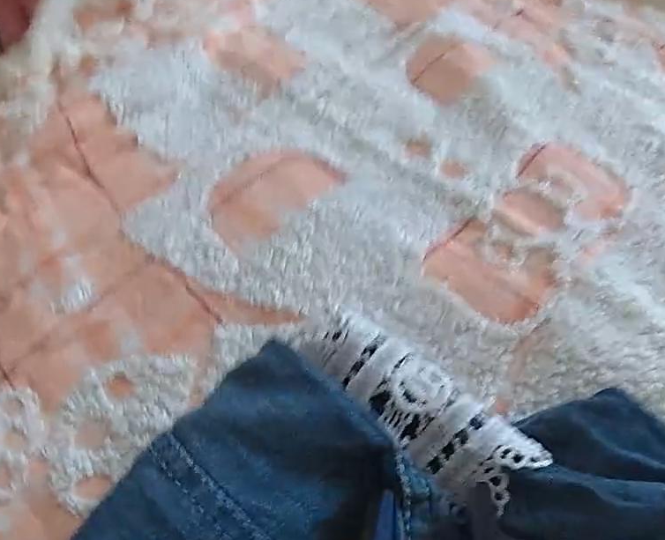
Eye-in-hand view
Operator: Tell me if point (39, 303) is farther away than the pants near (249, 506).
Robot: Yes.
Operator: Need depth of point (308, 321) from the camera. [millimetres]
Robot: 181mm.
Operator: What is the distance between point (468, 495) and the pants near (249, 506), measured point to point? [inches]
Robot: 2.0in.
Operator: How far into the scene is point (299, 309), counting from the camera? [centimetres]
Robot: 18.4cm.
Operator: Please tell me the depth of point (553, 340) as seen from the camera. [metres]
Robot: 0.166m.
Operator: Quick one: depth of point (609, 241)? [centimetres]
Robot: 19.0cm.
